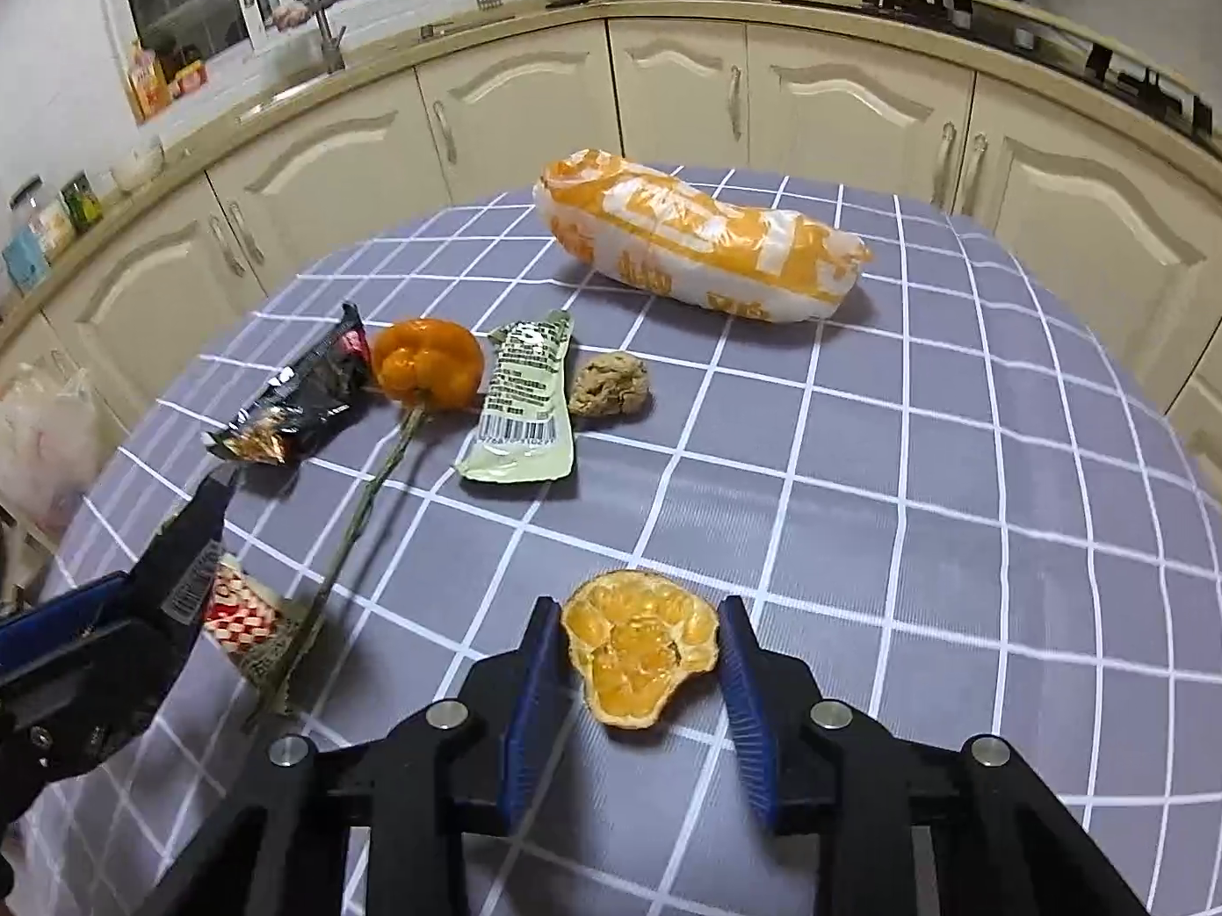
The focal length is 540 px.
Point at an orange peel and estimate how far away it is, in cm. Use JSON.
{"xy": [641, 652], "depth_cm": 11.4}
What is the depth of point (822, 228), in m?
0.165
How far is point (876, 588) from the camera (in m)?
0.127
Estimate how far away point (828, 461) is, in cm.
15.2
